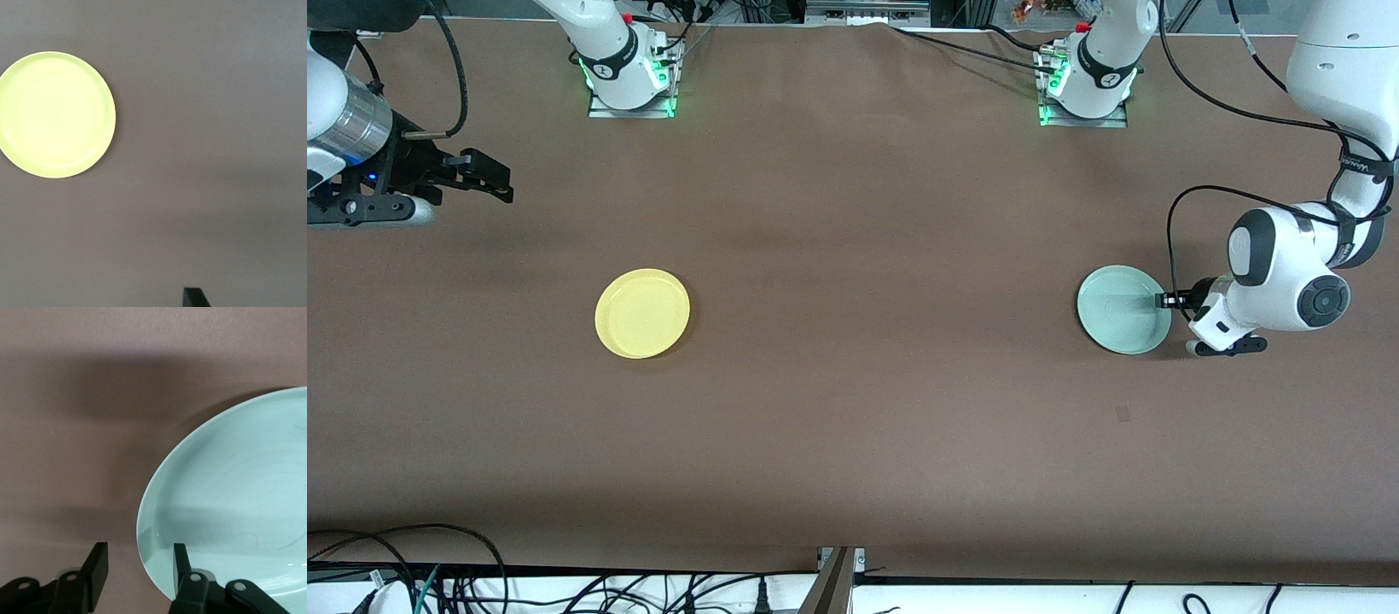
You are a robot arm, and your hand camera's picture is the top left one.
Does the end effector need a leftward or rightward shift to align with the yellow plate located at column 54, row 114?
left
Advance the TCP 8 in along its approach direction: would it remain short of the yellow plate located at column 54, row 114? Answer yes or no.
yes
